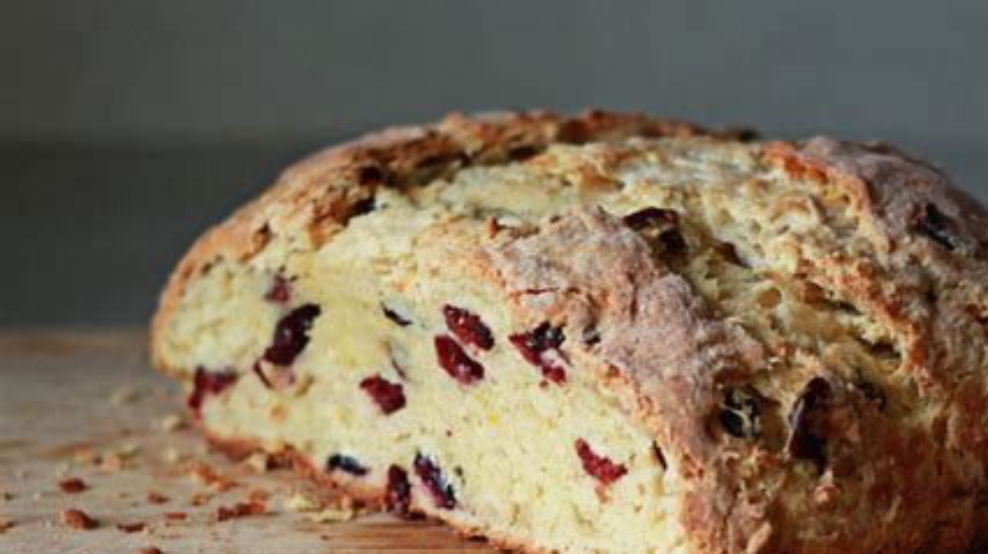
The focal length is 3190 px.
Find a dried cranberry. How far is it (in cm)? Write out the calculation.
Position in the image: (810, 423)
Endpoints: (808, 460), (815, 376)
Size in the image = sqrt((815 - 808)**2 + (460 - 376)**2) = 84 px
Physical size ~ 1.7 cm
Distance from the camera = focal length * physical size / size in the image = 3190 * 1.7 / 84 = 64.6 cm
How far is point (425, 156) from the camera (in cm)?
74.7
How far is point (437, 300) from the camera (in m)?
0.69
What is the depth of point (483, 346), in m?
0.68
